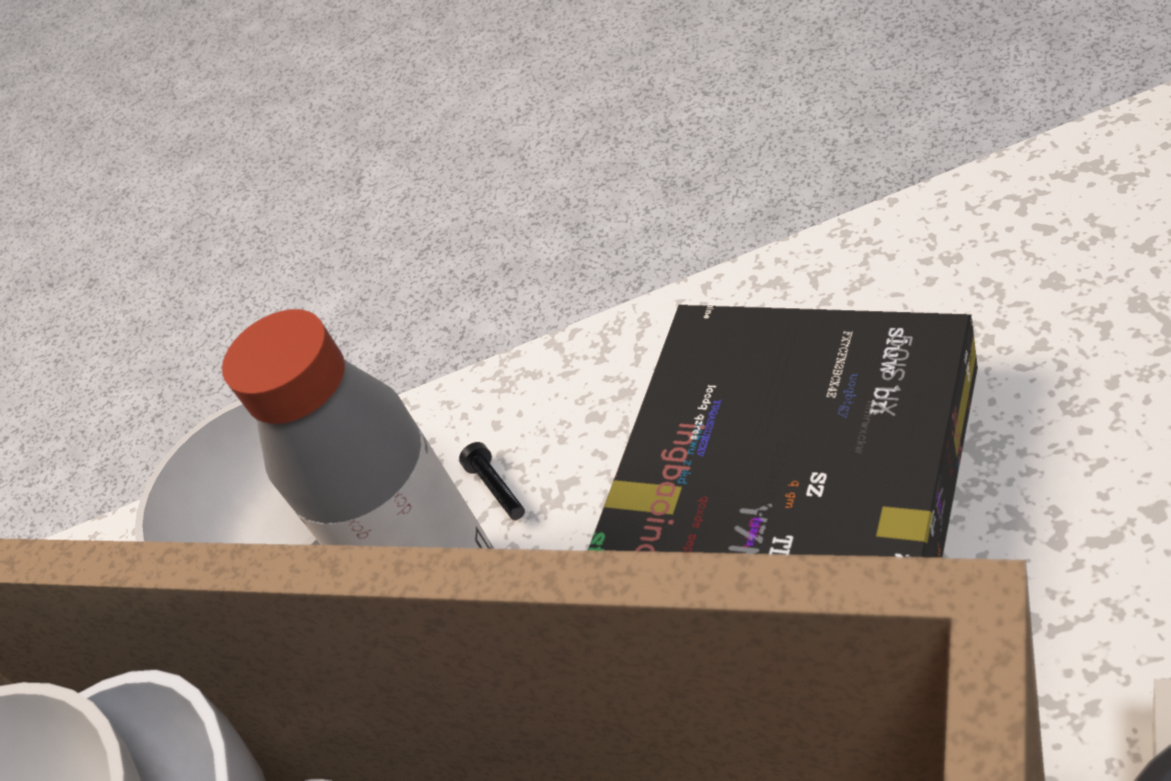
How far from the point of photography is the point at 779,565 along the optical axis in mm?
258

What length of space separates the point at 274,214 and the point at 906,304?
168.2 centimetres

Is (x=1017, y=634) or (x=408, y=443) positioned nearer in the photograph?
(x=1017, y=634)

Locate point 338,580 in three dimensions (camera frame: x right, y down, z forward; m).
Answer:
(-0.056, 0.043, 0.290)

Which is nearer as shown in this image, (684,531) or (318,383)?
(318,383)

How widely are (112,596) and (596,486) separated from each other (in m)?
0.176

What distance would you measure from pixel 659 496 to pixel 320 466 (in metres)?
0.106

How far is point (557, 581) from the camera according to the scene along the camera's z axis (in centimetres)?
27.2

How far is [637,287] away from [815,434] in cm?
126.7

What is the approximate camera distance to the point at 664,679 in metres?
0.286

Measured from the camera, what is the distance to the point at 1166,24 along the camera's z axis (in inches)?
65.98

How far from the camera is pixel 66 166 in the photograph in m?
2.301

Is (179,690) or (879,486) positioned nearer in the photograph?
(179,690)

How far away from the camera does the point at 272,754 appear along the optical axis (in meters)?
0.381

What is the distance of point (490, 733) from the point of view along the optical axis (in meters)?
0.332

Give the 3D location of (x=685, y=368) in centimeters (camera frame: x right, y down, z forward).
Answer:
(3.3, -0.7, 42.7)

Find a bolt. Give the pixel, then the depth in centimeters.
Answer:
(481,465), 45.4 centimeters

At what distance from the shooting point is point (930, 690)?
10.37 inches
